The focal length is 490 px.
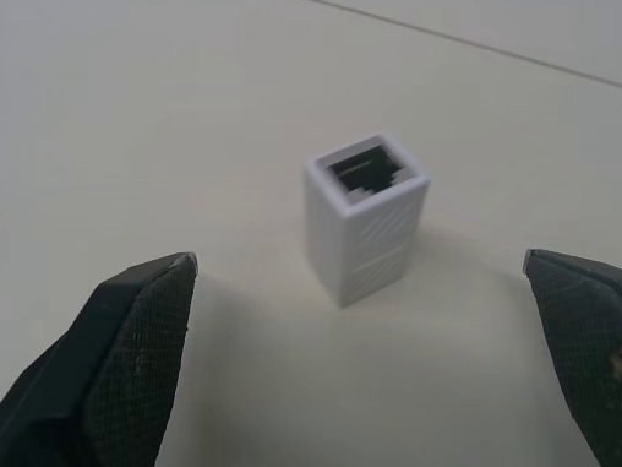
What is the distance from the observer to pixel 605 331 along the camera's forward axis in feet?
0.234

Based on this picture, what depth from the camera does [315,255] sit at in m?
0.123

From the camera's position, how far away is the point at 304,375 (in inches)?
4.43

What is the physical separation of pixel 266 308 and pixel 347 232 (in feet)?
0.119

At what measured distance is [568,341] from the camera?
0.273 feet

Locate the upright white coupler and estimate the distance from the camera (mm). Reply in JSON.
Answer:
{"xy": [366, 216], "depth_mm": 98}

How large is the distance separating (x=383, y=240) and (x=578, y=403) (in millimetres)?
49

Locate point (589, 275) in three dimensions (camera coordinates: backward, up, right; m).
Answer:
(-0.077, -0.007, 0.045)

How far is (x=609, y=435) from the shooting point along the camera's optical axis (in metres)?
0.070

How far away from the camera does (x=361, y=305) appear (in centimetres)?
12.4

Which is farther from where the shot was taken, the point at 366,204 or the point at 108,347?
the point at 366,204

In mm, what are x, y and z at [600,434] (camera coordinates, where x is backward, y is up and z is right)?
(-73, -31, 44)

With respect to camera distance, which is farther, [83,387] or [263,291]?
[263,291]

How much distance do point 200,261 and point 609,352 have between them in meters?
0.096

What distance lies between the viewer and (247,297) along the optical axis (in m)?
0.125

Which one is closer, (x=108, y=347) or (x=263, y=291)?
(x=108, y=347)

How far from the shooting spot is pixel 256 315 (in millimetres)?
122
